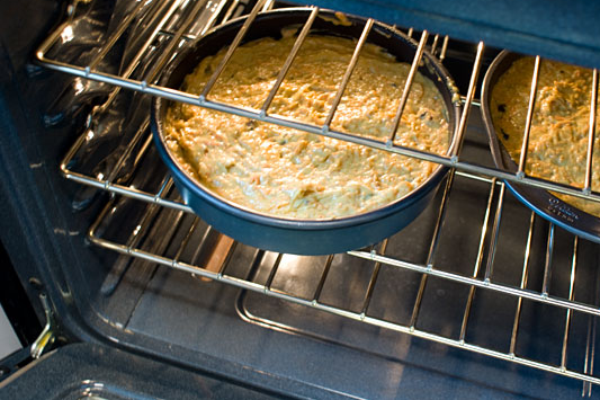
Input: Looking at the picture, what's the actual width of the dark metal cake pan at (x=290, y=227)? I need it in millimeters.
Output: 210 mm
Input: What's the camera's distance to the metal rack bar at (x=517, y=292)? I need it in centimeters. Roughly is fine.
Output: 80 cm
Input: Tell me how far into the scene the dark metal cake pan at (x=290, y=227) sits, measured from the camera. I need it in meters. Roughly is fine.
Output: 0.72 m
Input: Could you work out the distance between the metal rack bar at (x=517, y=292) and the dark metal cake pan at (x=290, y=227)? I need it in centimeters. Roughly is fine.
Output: 20 cm
